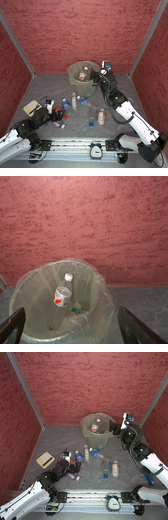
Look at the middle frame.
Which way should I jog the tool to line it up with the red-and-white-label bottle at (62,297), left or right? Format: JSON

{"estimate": "left"}

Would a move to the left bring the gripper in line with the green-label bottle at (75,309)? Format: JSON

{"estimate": false}

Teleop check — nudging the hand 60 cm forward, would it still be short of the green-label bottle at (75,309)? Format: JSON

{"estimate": false}

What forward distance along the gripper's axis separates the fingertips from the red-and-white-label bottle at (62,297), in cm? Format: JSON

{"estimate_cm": 21.2}

